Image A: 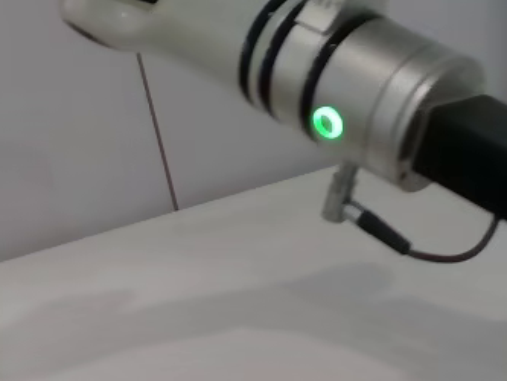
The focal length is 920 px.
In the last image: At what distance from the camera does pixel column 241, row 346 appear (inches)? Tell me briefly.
The depth is 20.7 in.

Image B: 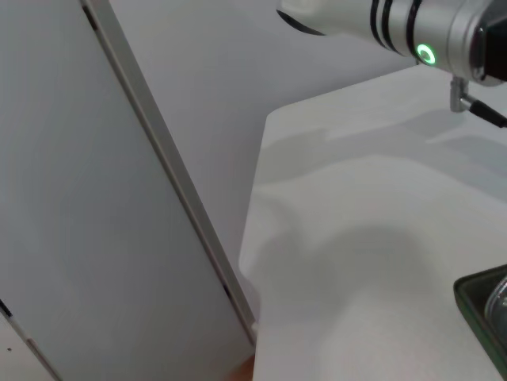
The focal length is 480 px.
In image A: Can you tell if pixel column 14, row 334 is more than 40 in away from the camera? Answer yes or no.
no

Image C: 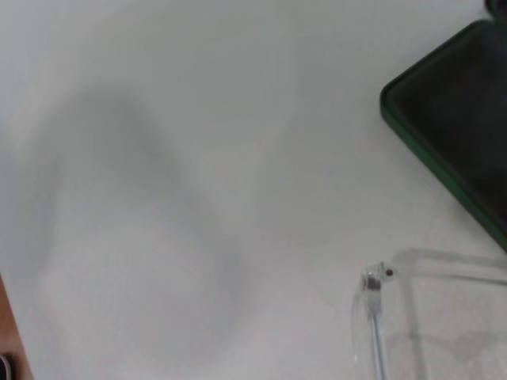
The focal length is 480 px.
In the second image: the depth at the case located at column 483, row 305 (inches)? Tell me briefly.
Maybe 10.5 in.

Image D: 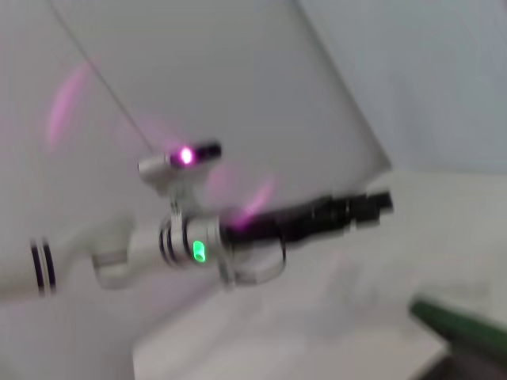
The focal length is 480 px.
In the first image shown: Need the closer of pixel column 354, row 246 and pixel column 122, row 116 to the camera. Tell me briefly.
Pixel column 354, row 246 is nearer the lens.

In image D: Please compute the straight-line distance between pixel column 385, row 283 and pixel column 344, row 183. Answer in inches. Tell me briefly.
They're about 12.0 in apart.

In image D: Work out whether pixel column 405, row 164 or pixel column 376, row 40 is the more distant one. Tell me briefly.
Pixel column 405, row 164 is the farther one.

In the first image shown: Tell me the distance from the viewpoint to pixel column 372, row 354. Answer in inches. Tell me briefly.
It's about 18.9 in away.

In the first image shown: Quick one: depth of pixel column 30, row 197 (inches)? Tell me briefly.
Estimated at 31.0 in.

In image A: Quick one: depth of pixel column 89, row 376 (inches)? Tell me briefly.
Looks like 20.9 in.

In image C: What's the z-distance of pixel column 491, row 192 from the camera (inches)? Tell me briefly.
About 8.0 in.

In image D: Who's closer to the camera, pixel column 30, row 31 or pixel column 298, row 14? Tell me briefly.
Pixel column 30, row 31 is closer.

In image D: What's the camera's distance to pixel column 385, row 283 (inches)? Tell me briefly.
Roughly 21.6 in.

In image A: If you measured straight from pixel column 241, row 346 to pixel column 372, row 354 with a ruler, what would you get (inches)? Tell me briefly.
Roughly 3.2 in.

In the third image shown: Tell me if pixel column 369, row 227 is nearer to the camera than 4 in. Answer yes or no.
no

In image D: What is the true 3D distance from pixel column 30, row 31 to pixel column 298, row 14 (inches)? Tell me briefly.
~15.4 in

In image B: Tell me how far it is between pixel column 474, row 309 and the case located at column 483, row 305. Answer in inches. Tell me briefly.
Just about 0.2 in.

